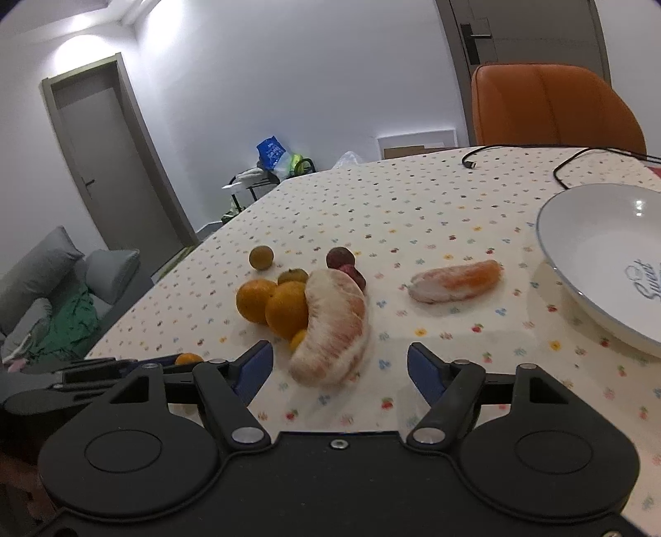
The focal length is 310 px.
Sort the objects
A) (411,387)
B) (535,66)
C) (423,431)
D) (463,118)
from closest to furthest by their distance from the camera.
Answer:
(423,431), (411,387), (535,66), (463,118)

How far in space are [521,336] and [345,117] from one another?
1.800 m

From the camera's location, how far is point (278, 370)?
20.5cm

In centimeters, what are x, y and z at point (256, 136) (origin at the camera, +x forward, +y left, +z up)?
(197.6, 59.0, 97.0)

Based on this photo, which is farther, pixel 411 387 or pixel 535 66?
pixel 535 66

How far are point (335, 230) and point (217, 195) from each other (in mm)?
2443

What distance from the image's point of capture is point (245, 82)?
1.729 meters

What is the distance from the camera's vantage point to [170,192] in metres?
2.423

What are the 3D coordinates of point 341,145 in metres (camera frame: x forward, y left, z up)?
(1.806, -0.007, 0.796)

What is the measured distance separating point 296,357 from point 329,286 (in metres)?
0.058

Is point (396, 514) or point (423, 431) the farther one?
point (423, 431)

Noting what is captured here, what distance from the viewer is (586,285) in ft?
0.550

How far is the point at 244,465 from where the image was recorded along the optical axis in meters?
0.047

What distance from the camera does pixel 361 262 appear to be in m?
0.287

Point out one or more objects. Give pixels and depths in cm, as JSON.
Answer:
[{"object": "smaller segment", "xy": [455, 281], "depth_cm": 20.0}, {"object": "pomelo wedge", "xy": [333, 329], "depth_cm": 18.5}]

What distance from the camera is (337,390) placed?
17.7 cm

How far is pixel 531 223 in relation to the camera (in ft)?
0.832

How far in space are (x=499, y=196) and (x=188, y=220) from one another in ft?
9.412
